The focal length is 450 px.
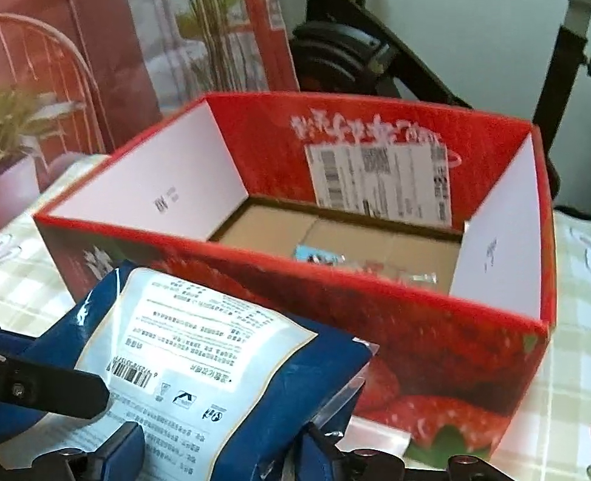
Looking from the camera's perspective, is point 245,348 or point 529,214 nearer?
point 245,348

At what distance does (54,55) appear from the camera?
0.603 metres

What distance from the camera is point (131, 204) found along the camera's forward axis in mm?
347

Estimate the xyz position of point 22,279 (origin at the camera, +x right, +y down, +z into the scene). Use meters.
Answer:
(-0.299, 0.034, 0.435)

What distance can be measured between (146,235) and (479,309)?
165 mm

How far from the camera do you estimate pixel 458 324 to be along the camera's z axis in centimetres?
17.1

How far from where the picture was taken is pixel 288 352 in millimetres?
147

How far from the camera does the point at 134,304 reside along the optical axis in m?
0.170

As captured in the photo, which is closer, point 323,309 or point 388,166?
point 323,309

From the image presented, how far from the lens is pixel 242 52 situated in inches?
36.41

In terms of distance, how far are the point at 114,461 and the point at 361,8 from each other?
3.634ft

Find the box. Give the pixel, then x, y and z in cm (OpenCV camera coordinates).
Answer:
(299, 276), at (0.2, 1.6, 19.6)

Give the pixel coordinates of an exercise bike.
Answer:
(409, 44)

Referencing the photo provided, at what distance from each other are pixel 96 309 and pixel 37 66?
0.597 meters

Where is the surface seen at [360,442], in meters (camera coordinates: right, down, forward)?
(0.039, 0.109, 0.231)

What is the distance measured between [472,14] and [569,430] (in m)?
1.157

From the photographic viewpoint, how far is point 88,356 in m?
0.161

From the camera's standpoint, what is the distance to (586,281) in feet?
1.172

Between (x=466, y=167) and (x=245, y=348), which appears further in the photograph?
(x=466, y=167)
